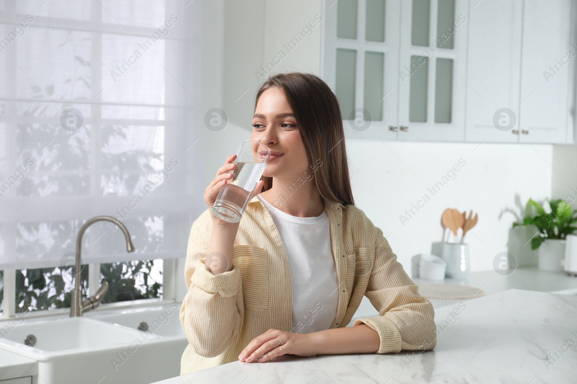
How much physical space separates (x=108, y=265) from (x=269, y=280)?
1.36m

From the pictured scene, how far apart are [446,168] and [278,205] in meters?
1.98

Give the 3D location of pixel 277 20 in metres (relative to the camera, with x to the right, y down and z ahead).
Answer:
(-0.04, -0.72, 2.27)

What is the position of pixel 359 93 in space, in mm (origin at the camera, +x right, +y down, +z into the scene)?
(284, -393, 2154)

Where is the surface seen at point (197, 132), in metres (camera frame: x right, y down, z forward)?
(-0.37, -0.24, 2.21)

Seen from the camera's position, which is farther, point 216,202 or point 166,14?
point 166,14

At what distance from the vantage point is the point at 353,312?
117 centimetres

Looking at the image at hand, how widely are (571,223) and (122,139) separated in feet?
8.65

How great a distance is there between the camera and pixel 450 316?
1188 millimetres

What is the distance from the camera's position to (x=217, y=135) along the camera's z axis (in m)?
2.26

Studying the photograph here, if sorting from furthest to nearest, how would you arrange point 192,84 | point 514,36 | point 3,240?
point 514,36
point 192,84
point 3,240

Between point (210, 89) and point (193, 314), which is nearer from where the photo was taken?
point (193, 314)

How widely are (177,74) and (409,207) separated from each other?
1.38m

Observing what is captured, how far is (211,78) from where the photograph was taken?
2242 mm

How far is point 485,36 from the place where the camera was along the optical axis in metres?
2.56

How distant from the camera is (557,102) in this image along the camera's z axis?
2881 millimetres

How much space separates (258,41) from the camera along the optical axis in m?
2.34

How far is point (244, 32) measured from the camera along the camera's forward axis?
231cm

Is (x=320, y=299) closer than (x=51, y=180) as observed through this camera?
Yes

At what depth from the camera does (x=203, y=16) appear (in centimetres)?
220

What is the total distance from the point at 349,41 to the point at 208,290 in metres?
1.46

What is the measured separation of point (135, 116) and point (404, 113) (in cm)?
111

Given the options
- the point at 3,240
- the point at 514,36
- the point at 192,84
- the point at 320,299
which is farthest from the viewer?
the point at 514,36
